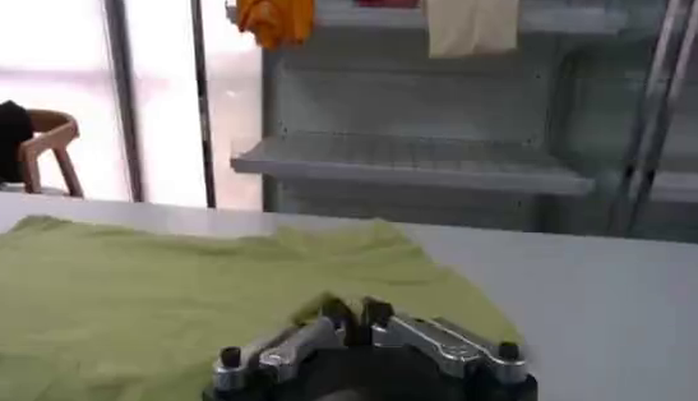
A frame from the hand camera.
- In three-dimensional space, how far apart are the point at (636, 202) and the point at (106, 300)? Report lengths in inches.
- 39.7 inches
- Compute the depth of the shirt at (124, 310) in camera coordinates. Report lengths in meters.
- 0.329 meters
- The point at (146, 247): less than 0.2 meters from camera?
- no
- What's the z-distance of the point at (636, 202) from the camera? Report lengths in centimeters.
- 91.7 centimeters
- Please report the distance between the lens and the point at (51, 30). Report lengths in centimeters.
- 173.9 centimeters
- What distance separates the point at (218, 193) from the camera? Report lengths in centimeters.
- 180.9 centimeters
